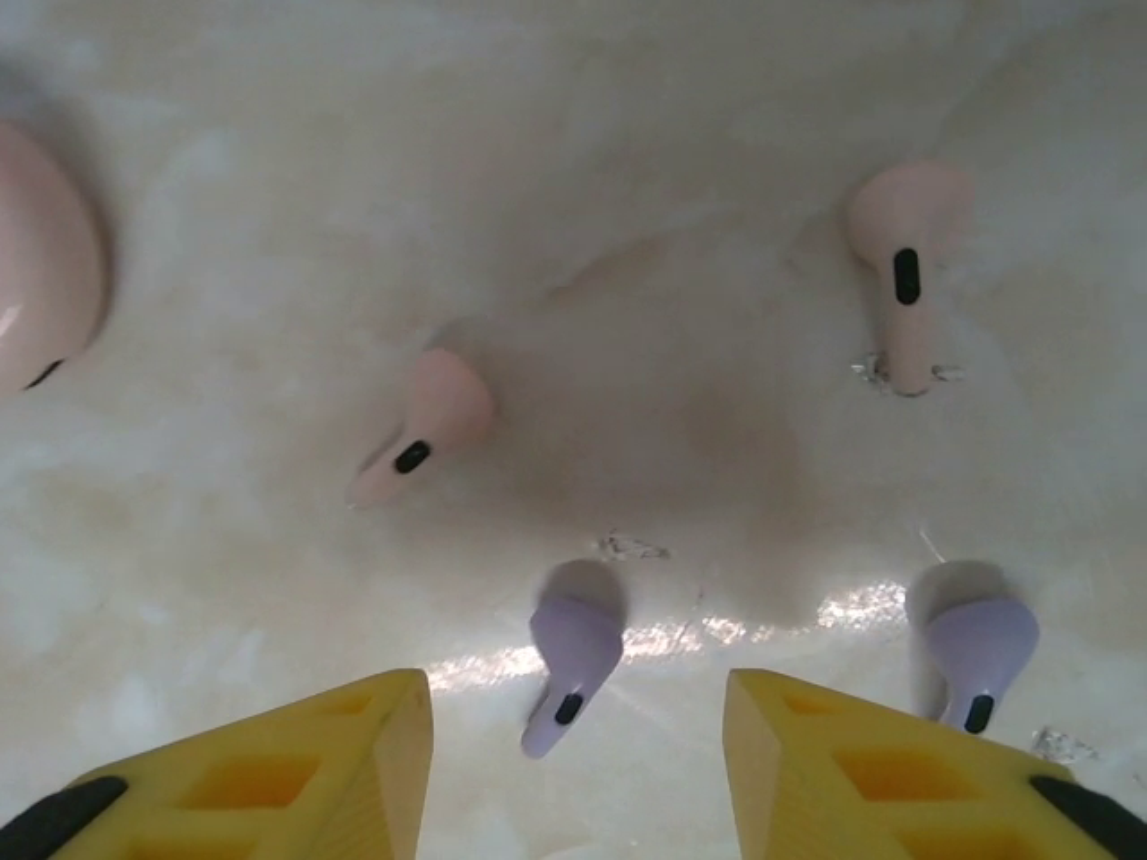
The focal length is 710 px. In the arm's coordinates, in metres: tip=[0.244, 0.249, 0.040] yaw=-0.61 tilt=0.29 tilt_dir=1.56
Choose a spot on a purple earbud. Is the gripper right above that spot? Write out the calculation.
Purple earbud: pixel (574, 651)
Spot straight below the gripper: (604, 613)
Offset right in the image ≈ -0.004 m
Offset up in the image ≈ -0.006 m
Image right, in the arm's axes = (cos(yaw), sin(yaw)) = (cos(-0.61), sin(-0.61)) = (0.820, -0.573)
Image up, in the arm's axes = (-sin(yaw), cos(yaw)) = (0.573, 0.820)
Move = offset right × image right + offset up × image up = -0.004 × (0.820, -0.573) + (-0.006) × (0.573, 0.820) = (-0.007, -0.003) m
Goal = tip + move = (0.244, 0.249) + (-0.007, -0.003) = (0.237, 0.246) m
Distance to move = √((-0.007)² + (-0.003)²) = 0.008 m
Lined up (within 0.02 m)? 0.008 < 0.02, so yes
